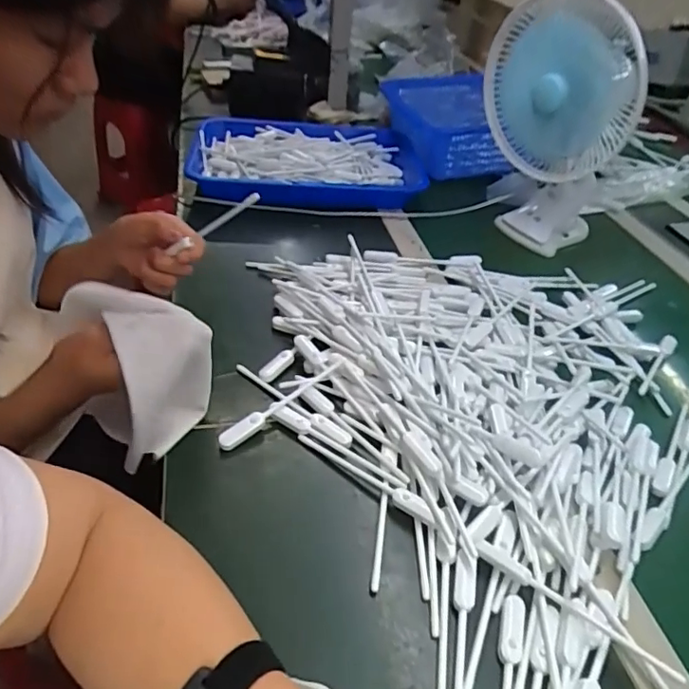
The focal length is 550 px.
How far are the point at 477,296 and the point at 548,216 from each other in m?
0.219

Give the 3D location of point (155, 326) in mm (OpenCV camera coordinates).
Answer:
(-149, -14, 435)

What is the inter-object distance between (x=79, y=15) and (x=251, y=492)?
1.224 ft

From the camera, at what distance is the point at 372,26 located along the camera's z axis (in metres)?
1.852

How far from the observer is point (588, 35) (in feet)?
2.258

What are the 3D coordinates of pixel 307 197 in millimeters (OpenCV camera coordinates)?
(-56, -219, 826)

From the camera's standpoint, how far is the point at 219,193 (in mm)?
827

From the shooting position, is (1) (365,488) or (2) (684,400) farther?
(2) (684,400)

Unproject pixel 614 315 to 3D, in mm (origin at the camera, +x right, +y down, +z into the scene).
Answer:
(320, -34, 655)

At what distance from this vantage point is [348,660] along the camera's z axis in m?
0.352

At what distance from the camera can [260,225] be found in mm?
794

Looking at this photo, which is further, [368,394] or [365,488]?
[368,394]

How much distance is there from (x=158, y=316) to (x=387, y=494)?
0.758 ft

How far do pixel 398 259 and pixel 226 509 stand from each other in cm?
41.2

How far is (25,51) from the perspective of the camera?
14.59 inches

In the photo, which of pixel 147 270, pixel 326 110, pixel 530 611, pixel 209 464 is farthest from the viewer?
pixel 326 110

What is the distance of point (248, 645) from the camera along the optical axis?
0.295 metres

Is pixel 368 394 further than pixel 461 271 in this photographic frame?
No

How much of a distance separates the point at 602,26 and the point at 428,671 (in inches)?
28.35

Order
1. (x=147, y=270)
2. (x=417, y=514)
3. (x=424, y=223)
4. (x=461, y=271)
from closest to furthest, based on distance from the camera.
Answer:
(x=417, y=514) → (x=147, y=270) → (x=461, y=271) → (x=424, y=223)

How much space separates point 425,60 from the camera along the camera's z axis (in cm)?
127.8

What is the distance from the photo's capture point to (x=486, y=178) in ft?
3.071

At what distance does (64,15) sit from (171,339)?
0.229 metres
